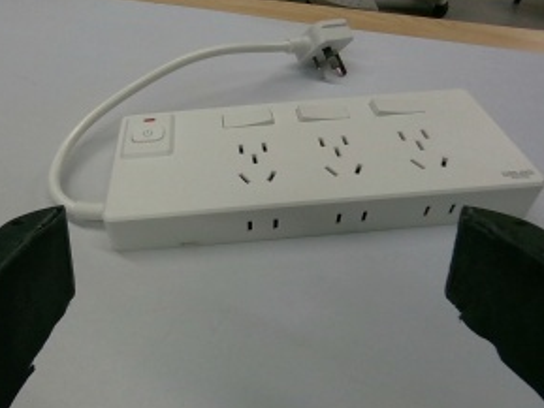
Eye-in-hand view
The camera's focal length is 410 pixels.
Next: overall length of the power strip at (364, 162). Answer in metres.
I'd say 0.210 metres.
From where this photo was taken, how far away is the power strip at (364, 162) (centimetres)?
Maybe 20.9 centimetres.
